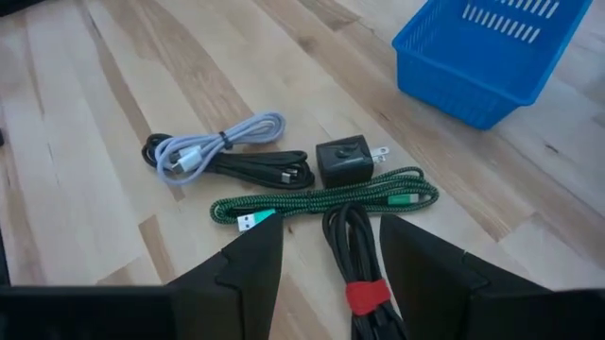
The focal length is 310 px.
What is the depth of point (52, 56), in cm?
35.6
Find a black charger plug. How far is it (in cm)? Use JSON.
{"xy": [347, 159], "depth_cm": 23.3}
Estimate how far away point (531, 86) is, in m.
0.23
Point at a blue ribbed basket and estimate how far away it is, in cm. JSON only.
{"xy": [479, 47], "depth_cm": 31.9}
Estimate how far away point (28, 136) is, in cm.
30.1
